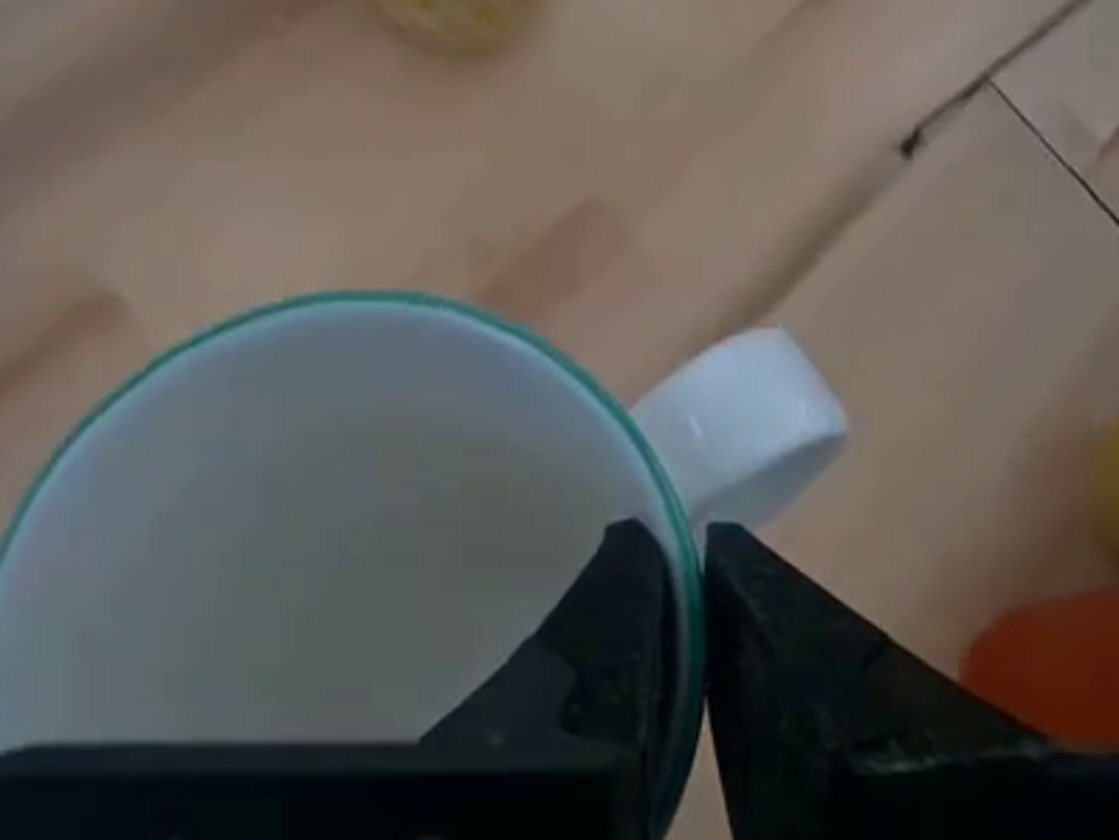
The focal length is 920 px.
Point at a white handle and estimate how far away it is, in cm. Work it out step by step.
Location: (745, 421)
Edges: (697, 360), (791, 500)
Span in the image = √((791 − 697)² + (500 − 360)²) = 169 px
Real span ≈ 2.4 cm
Depth = focal length × real span / span in the image = 920 × 2.4 / 169 = 13.1 cm
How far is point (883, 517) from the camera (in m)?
0.288
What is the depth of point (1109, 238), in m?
0.342
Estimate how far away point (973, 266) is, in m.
0.320
